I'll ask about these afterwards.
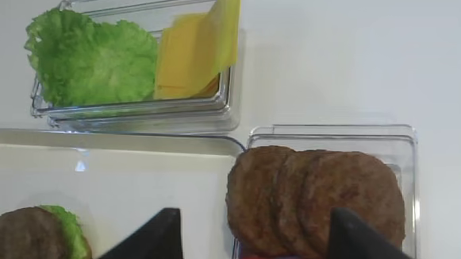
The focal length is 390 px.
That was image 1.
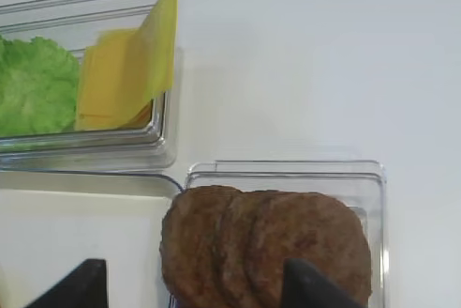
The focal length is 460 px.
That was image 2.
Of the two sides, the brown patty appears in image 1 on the right.
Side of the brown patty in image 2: right.
